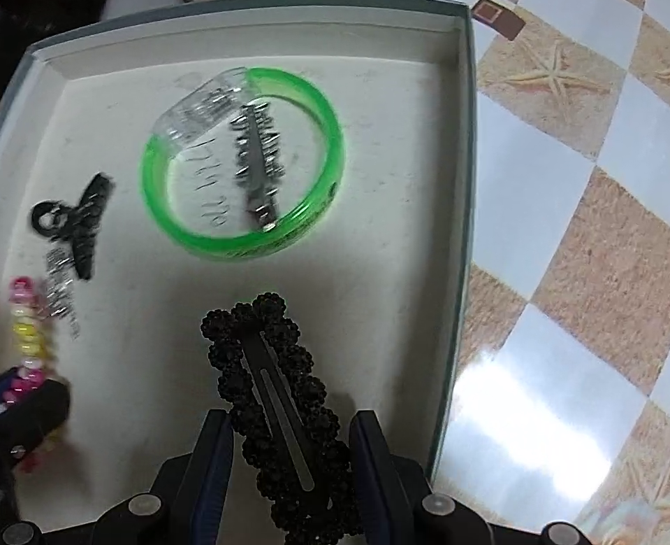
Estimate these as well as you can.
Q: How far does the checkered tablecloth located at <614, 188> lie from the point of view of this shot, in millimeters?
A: Roughly 146 mm
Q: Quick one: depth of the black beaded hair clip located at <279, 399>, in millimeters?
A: Roughly 119 mm
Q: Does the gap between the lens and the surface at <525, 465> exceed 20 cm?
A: No
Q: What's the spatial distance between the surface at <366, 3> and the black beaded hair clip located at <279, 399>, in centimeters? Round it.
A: Roughly 14 cm
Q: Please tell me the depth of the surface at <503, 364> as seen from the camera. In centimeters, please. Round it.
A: Roughly 14 cm
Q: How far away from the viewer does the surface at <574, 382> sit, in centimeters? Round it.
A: Roughly 13 cm
